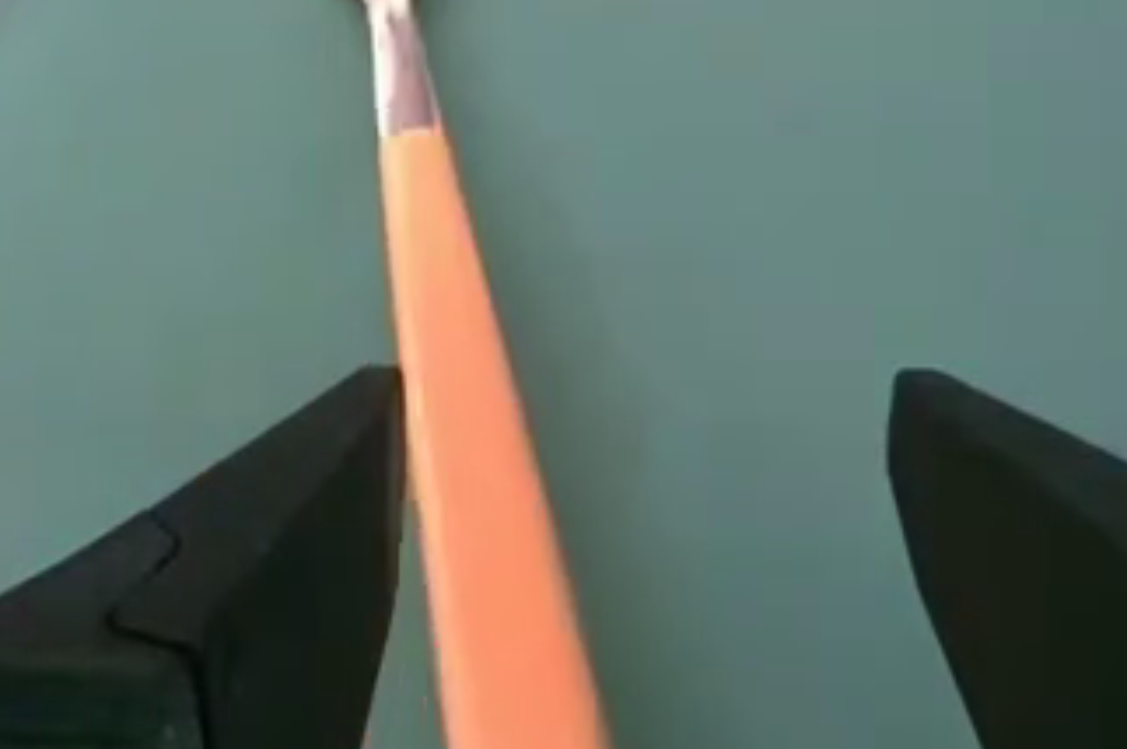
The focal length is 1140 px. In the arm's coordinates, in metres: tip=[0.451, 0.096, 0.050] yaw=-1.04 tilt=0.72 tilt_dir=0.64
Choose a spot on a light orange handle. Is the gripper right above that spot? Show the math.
Light orange handle: pixel (463, 418)
Going straight down, the gripper lands at: (658, 484)
Offset right in the picture ≈ -0.025 m
Offset up in the picture ≈ 0.007 m
Picture right, in the arm's axes = (cos(yaw), sin(yaw)) = (cos(-1.04), sin(-1.04)) = (0.506, -0.862)
Picture up, in the arm's axes = (-sin(yaw), cos(yaw)) = (0.862, 0.506)
Move = offset right × picture right + offset up × picture up = -0.025 × (0.506, -0.862) + 0.007 × (0.862, 0.506) = (-0.007, 0.025) m
Target = tip + move = (0.451, 0.096) + (-0.007, 0.025) = (0.444, 0.121) m
Distance to move = √((-0.007)² + 0.025²) = 0.026 m
Lined up (within 0.02 m)? 0.026 ≥ 0.02, so no
